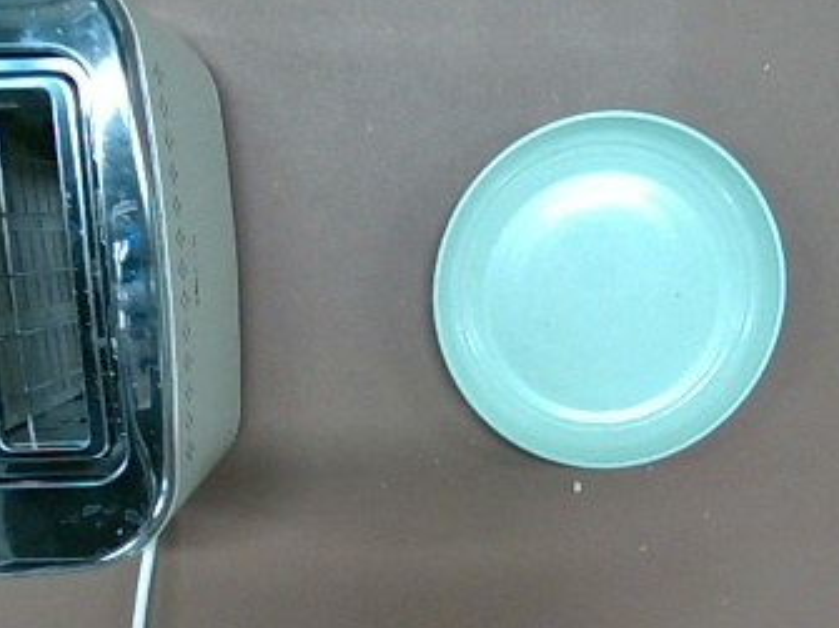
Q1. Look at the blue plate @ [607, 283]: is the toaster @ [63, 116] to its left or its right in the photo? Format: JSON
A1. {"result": "left"}

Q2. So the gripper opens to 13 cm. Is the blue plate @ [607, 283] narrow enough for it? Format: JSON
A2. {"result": false}

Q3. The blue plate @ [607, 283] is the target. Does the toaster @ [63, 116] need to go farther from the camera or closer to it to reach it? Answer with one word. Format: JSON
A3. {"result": "farther"}

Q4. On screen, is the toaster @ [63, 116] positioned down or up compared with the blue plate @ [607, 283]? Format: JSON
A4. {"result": "up"}

